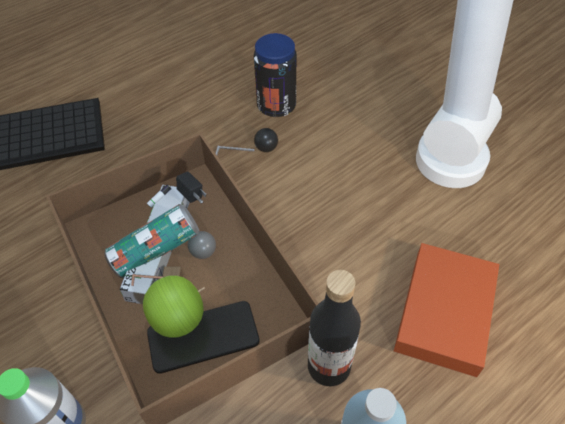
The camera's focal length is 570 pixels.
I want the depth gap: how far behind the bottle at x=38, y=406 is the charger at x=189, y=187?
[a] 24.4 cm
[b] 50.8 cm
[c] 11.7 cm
a
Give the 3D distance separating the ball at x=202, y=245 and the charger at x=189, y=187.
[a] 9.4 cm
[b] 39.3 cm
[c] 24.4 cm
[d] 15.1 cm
a
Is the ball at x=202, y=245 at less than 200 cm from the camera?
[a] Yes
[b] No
a
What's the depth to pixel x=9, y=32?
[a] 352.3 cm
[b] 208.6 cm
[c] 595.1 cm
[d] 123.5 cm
d
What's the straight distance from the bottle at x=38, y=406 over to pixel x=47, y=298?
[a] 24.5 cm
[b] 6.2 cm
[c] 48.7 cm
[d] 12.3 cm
a
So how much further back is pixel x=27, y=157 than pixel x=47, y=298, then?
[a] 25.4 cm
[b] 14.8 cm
b
